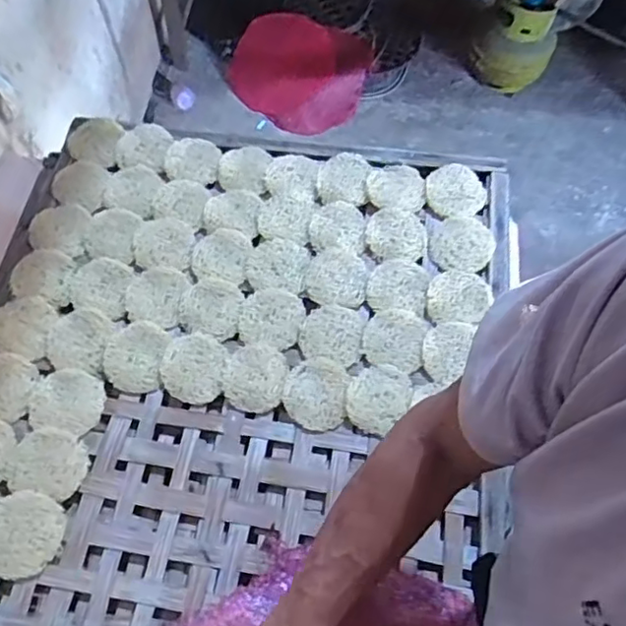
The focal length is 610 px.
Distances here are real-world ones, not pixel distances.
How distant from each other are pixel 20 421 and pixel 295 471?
30.1 centimetres

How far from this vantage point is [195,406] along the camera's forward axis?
0.679m

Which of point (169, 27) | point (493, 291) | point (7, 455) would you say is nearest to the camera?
point (7, 455)

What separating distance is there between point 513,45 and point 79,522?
149.6cm

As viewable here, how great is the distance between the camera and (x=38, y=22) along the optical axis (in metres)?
1.110

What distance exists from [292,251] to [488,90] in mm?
1190

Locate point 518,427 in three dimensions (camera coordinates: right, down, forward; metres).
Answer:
(0.123, 0.069, 0.366)

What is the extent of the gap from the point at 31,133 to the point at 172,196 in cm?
51.5

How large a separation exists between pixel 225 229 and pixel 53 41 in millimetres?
704

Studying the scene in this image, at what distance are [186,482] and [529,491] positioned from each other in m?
0.404

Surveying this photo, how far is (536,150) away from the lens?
165.1 cm

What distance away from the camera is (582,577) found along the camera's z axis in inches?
11.68

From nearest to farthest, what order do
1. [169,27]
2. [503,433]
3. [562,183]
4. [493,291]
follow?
[503,433], [493,291], [562,183], [169,27]

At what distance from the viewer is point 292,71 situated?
1.716m

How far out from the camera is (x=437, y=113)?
171.9 centimetres

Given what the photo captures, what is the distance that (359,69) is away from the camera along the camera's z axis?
1742 millimetres

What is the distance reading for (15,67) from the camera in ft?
3.457

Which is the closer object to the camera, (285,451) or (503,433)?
(503,433)

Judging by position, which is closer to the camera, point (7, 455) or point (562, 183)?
point (7, 455)

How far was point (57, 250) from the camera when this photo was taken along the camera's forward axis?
735 millimetres

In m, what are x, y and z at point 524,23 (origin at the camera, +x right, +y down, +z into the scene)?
(0.519, -0.713, 1.504)

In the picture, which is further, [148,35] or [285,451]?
[148,35]

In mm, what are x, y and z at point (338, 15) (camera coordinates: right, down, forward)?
(74, -879, 1806)
